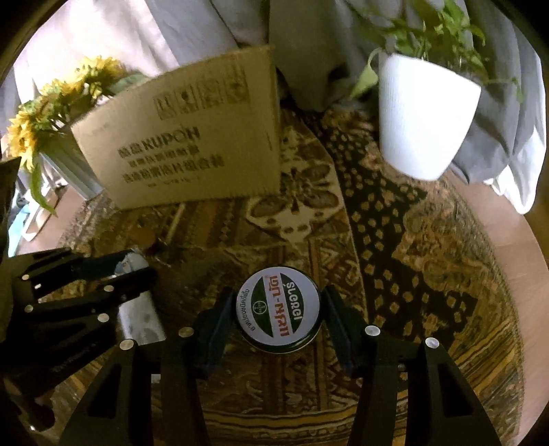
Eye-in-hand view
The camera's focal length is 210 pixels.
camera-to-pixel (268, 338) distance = 9.3 cm
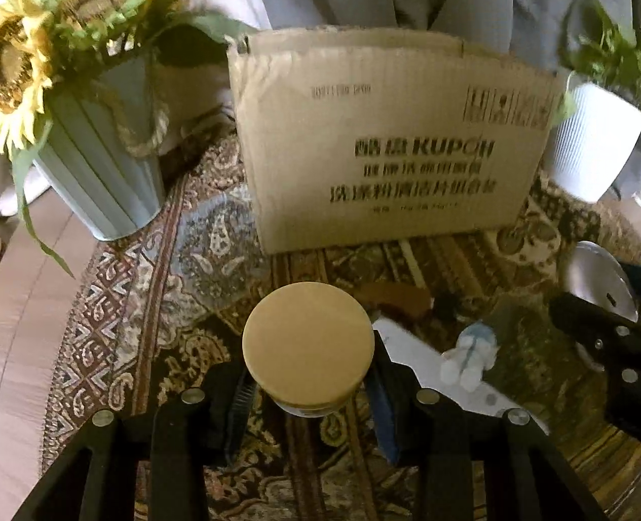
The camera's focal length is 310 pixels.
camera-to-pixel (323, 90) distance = 14.5 cm
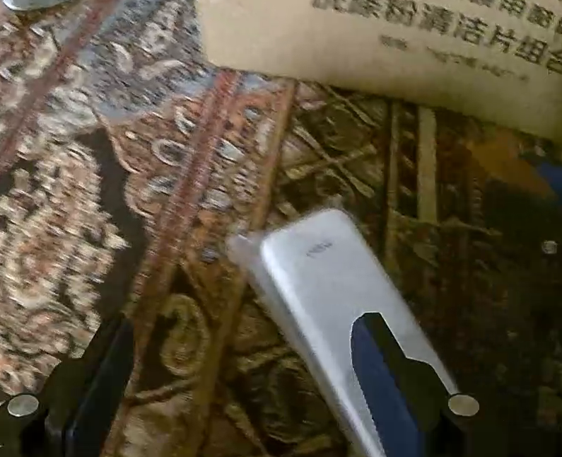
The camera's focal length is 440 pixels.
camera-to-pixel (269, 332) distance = 14.9 cm
